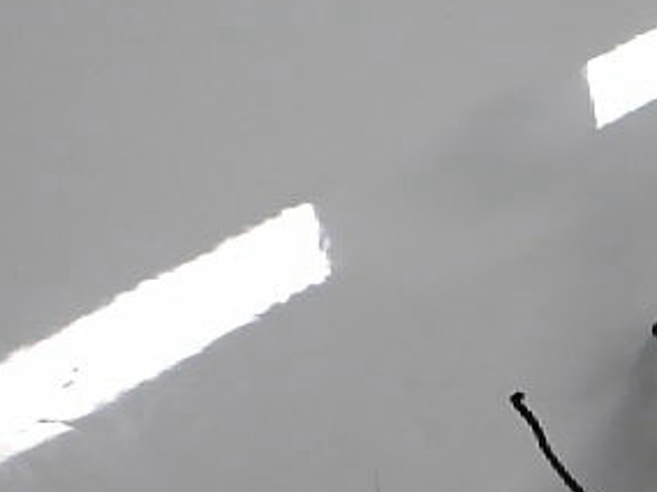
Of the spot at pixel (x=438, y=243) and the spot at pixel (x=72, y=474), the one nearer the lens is the spot at pixel (x=72, y=474).
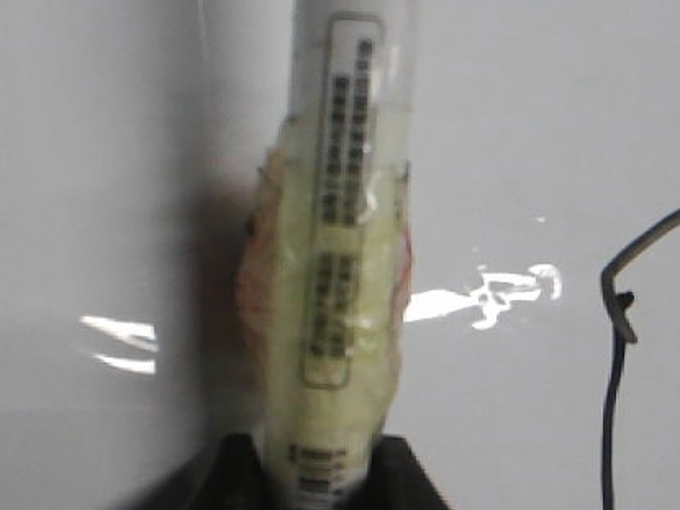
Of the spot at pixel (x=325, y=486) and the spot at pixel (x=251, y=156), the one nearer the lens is the spot at pixel (x=325, y=486).
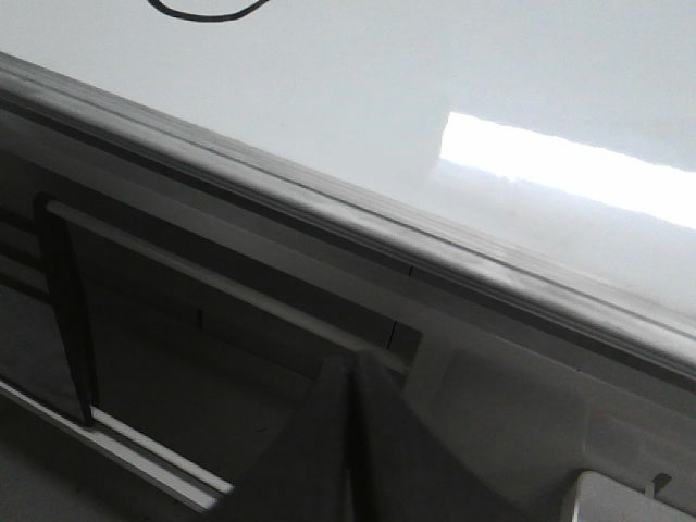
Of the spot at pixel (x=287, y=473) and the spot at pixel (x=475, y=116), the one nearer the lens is the spot at pixel (x=287, y=473).
